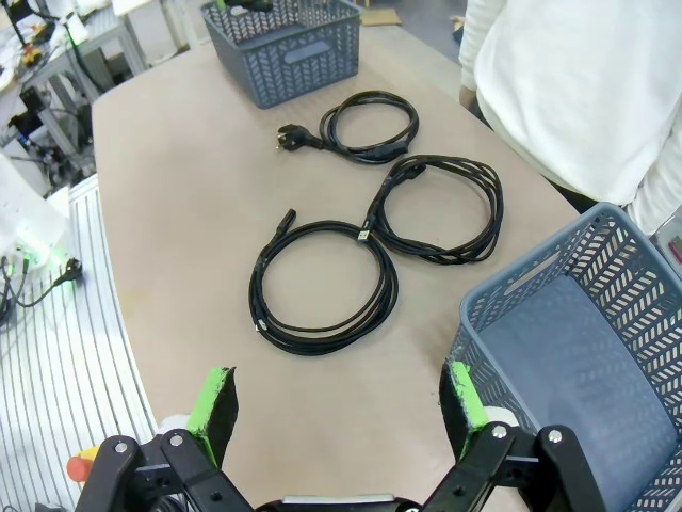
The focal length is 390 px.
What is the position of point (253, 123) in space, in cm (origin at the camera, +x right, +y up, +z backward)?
(-14.6, 23.4, -59.9)

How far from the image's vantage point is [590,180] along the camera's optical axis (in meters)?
0.448

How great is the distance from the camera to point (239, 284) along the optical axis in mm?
450

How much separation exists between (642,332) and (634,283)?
62 mm

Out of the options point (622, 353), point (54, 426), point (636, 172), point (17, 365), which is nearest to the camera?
point (622, 353)

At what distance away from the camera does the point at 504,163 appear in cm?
51.8

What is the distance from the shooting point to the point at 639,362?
347mm

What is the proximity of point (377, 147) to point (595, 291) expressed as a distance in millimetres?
339

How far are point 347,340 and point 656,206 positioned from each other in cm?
49.6

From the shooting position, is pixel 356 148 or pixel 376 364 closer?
pixel 376 364

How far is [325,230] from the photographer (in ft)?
1.573

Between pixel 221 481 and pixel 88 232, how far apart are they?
2.681ft

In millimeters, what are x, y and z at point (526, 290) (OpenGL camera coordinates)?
(198, -28, -378)

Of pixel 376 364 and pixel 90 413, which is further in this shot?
pixel 90 413

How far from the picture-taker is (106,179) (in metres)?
0.569

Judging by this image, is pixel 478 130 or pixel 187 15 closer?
pixel 478 130

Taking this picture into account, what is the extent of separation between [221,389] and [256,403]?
0.279 meters

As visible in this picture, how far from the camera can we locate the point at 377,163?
530 mm

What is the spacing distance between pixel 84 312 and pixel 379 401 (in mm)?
571

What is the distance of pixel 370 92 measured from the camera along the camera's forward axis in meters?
0.591

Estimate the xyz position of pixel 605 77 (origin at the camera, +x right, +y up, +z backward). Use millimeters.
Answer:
(327, 230, -355)

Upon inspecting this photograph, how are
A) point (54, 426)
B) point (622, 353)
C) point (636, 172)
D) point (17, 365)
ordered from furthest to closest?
point (17, 365), point (54, 426), point (636, 172), point (622, 353)

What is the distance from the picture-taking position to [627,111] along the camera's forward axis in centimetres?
36.0
